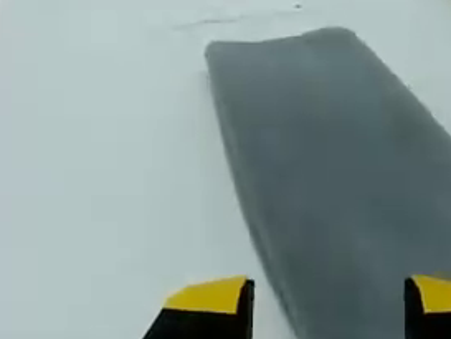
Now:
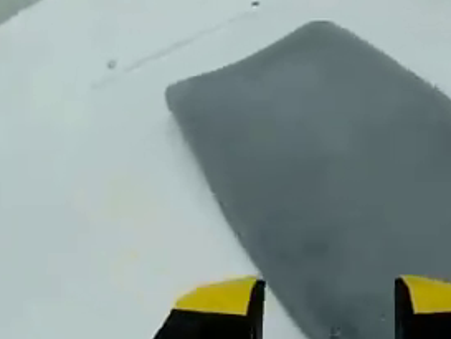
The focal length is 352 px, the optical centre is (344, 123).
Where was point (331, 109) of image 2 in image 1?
[329, 94]
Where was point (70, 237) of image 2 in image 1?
[94, 127]
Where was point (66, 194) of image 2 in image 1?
[101, 99]
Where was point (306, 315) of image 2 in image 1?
[255, 221]
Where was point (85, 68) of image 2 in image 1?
[142, 16]
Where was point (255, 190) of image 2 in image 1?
[250, 131]
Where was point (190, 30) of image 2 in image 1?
[238, 12]
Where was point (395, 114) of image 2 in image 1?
[379, 110]
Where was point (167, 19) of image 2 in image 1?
out of view
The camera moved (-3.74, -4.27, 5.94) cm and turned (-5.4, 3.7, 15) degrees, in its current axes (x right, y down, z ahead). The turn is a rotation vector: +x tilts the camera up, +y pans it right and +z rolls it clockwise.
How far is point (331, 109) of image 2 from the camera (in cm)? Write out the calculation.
Match in image 1: (329, 94)
Lens distortion: small
Without the rotation = (329, 94) rotated by (5.4, -3.7, -15) degrees = (295, 68)
Shift in y = 68 - 109 = -41 px
Pixels from centre = 68 - 123 = -55 px
Depth = (focal length * move down - pixels from centre * move ahead) / shift = (352 * (-4.27) - (-55) * 5.94) / (-41) = (-1503.04 - (-326.7)) / (-41) = -1176.34 / (-41) = 28.7 cm
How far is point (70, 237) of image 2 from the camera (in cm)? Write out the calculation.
Match in image 1: (94, 127)
Lens distortion: too large to triangulate
Depth by eye: about 19.1 cm
